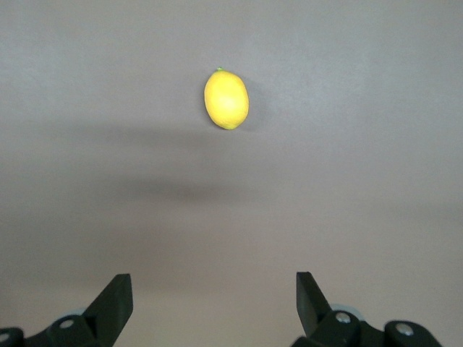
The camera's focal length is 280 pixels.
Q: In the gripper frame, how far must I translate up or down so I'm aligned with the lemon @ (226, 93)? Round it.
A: up 14 cm
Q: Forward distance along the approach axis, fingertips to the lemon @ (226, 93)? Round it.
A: 24 cm
